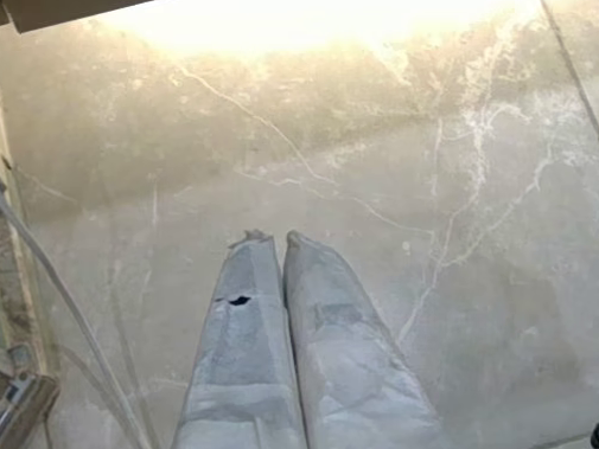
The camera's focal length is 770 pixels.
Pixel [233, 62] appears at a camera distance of 76 centimetres.
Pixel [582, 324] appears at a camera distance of 71 centimetres.
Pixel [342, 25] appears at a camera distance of 78 centimetres.
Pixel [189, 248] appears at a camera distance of 69 centimetres.
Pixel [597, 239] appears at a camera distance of 74 centimetres.
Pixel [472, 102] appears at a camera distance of 77 centimetres.
